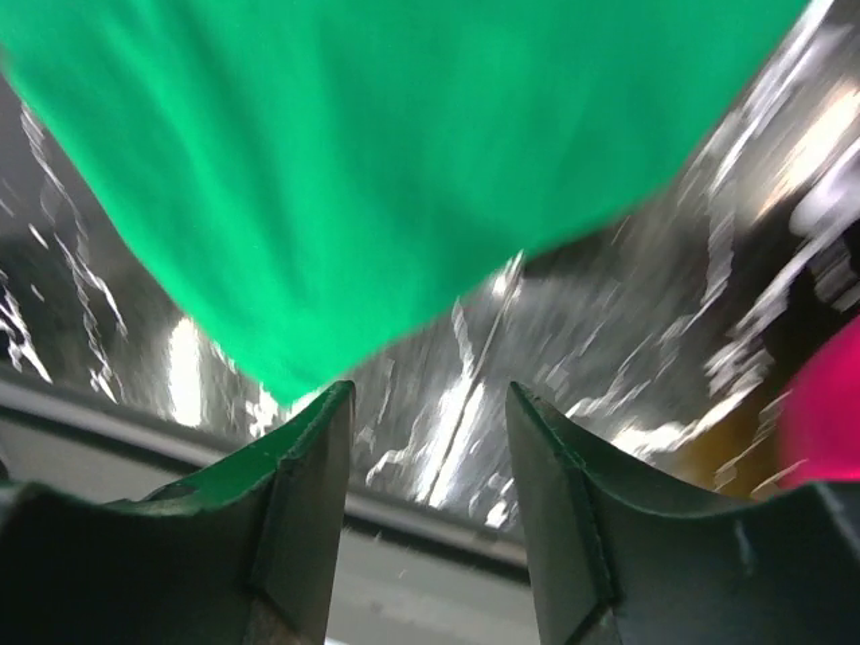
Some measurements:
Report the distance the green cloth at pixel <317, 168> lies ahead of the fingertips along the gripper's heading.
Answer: 57 mm
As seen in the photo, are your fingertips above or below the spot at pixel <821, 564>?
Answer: above
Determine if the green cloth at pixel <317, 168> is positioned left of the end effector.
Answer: yes
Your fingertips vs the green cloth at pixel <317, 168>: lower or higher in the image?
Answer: lower
